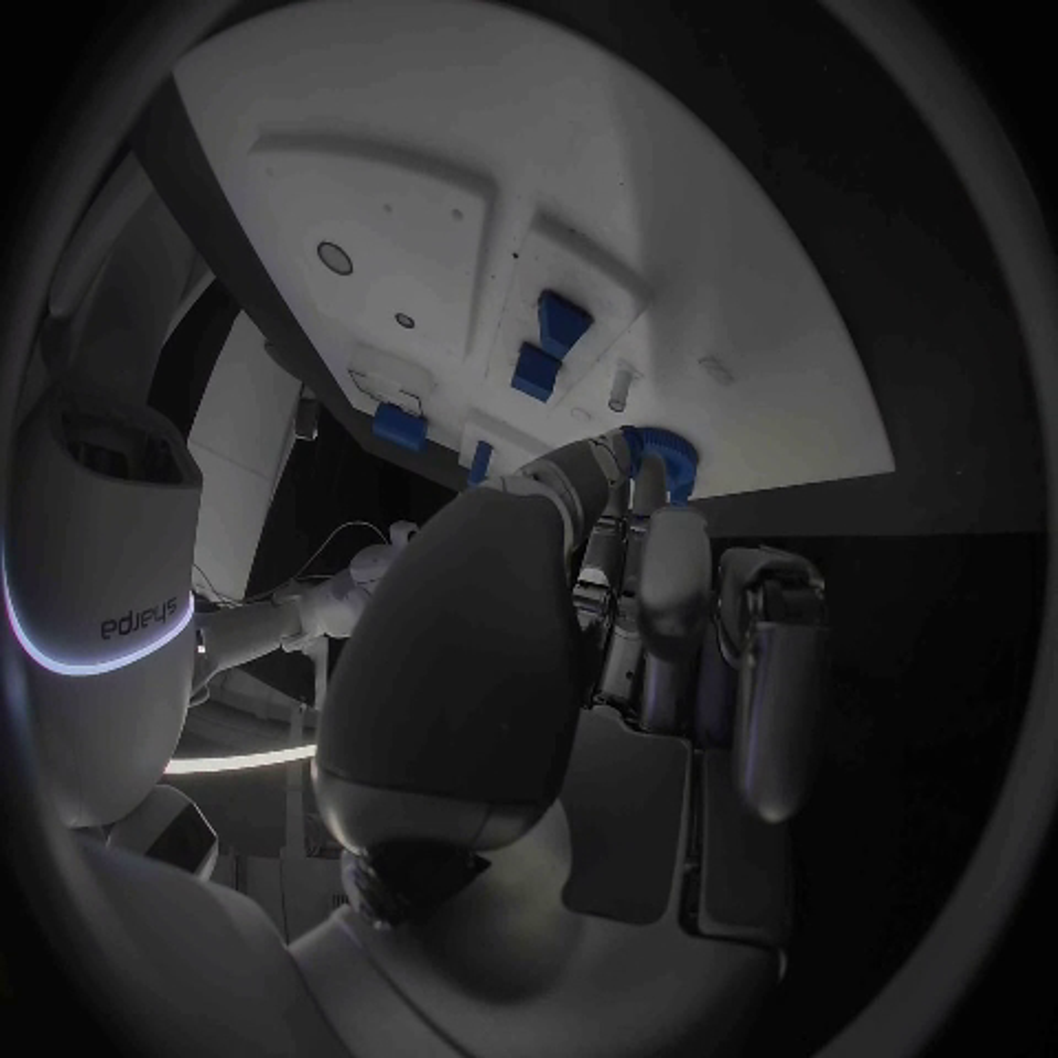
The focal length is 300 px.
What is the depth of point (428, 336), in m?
0.16
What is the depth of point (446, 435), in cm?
35.2
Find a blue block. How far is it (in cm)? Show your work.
Pixel: (563, 325)
Edges: (539, 308), (575, 340)
Span in the image = √((575 - 539)² + (340 - 308)²) = 48 px
Physical span ≈ 1.8 cm
Depth = focal length · physical span / span in the image = 300 · 1.8 / 48 = 11.2 cm
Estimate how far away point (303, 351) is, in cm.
26.2
